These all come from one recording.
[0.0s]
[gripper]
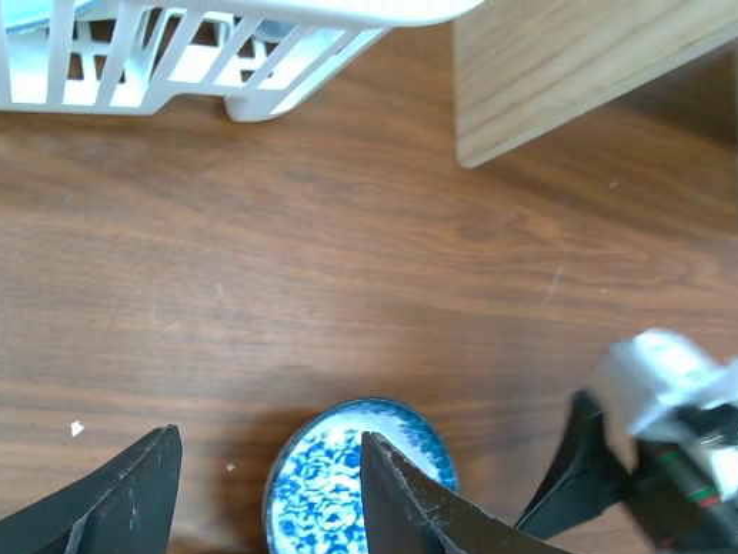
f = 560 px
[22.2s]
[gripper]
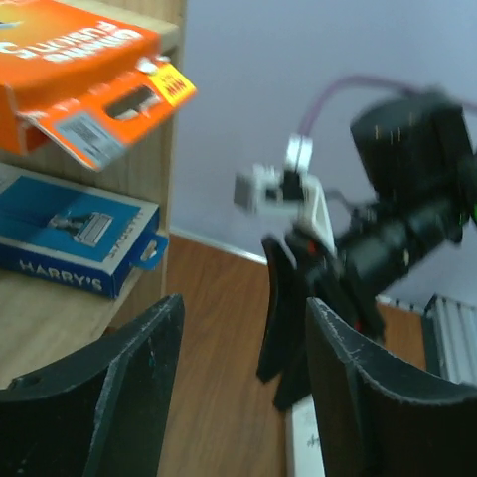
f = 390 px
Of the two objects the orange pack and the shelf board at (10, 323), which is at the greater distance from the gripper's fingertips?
shelf board
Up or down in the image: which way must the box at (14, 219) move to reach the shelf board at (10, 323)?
down
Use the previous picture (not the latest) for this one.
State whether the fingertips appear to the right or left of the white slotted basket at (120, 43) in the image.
right
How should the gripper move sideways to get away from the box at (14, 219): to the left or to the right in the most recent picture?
right
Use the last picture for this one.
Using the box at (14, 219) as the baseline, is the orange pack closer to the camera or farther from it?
closer
